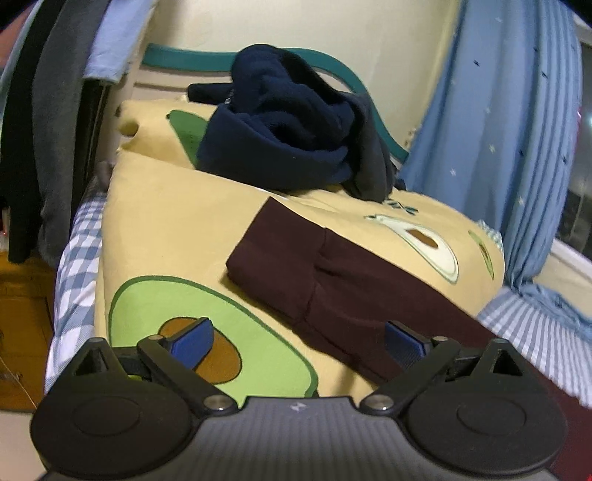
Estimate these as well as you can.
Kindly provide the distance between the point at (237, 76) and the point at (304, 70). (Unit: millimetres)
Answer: Close to 106 mm.
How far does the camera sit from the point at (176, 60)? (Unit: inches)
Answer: The depth is 24.7 in.
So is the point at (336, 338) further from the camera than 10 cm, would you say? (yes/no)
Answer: yes
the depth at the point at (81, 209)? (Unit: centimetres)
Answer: Roughly 33.7 cm from the viewpoint.
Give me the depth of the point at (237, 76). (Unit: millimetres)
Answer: 318 mm or so.
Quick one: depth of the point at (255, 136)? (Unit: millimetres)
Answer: 306 mm, roughly.
